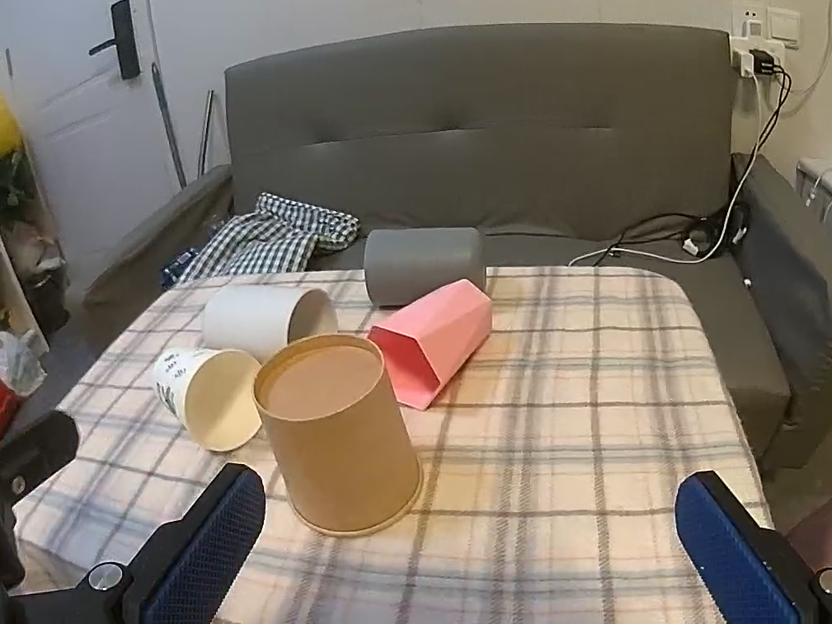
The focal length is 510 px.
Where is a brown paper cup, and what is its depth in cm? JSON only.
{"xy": [328, 405], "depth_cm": 24.1}
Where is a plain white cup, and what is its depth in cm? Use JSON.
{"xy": [259, 320], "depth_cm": 35.7}
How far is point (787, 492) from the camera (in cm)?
77.9
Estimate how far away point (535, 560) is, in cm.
24.7
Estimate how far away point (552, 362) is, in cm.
38.6
